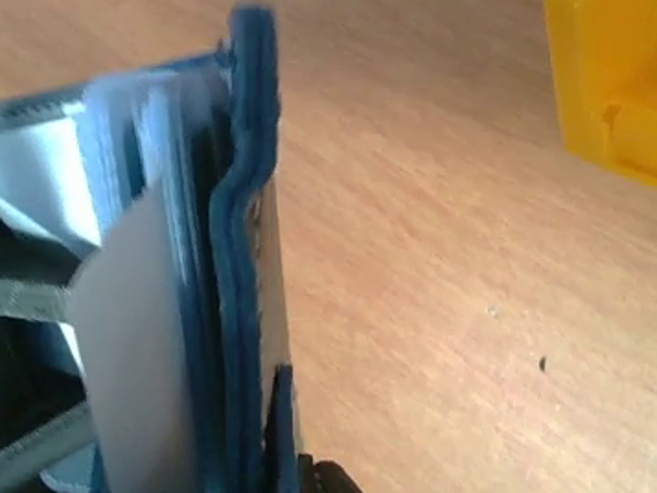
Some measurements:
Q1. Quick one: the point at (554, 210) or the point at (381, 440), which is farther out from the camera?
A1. the point at (381, 440)

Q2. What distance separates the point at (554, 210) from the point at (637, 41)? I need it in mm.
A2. approx. 72 mm

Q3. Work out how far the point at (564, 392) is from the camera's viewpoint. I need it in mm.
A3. approx. 264 mm

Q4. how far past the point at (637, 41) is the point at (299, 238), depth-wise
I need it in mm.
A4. approx. 133 mm

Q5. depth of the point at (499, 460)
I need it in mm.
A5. approx. 283 mm

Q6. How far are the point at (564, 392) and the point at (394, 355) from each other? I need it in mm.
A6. approx. 69 mm

